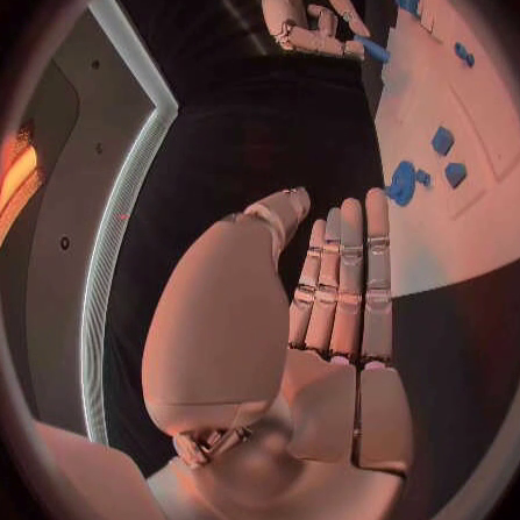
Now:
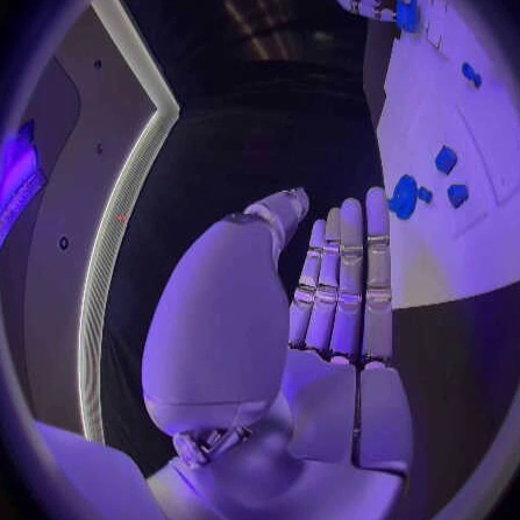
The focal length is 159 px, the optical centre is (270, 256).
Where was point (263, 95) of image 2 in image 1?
[261, 91]
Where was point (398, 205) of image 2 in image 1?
[397, 191]
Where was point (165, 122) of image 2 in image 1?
[164, 120]
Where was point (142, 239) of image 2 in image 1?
[143, 237]
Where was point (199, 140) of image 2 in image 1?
[198, 137]
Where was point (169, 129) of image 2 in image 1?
[168, 127]
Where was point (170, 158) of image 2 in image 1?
[169, 157]
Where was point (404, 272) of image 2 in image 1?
[404, 260]
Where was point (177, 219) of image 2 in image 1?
[177, 216]
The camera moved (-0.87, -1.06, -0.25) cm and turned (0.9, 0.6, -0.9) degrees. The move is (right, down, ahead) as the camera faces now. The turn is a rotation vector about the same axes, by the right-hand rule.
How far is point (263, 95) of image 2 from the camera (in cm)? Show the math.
Match in image 1: (261, 91)
Lens distortion: small
Without the rotation = (261, 91) rotated by (-0.9, -0.6, 0.9) degrees = (262, 96)
Shift in x = 262 − 263 = -1 px, too small to triangulate
Estimated depth ≈ 105.5 cm
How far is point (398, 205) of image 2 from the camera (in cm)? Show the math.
Match in image 1: (397, 191)
Lens distortion: too large to triangulate
Estimated depth ≈ 21.6 cm
